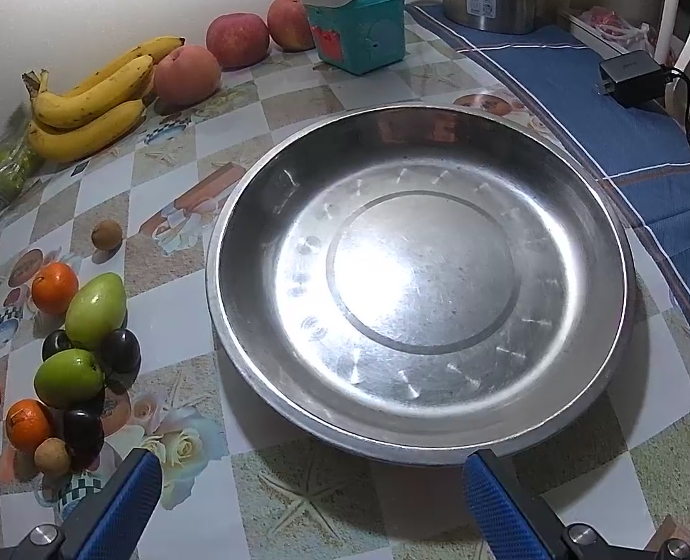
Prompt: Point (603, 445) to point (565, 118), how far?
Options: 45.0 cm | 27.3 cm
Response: 27.3 cm

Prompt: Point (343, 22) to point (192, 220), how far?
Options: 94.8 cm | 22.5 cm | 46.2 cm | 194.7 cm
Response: 22.5 cm

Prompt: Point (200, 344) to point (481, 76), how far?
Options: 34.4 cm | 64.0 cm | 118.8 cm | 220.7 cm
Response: 34.4 cm

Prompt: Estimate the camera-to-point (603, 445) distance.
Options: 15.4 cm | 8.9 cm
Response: 15.4 cm

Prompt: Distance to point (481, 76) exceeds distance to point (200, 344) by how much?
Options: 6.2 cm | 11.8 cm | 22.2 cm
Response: 11.8 cm

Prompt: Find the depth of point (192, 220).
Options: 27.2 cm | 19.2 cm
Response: 27.2 cm

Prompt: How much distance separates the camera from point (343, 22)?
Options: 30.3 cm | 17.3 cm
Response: 30.3 cm

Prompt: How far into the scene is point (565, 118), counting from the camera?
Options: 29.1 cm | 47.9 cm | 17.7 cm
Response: 29.1 cm

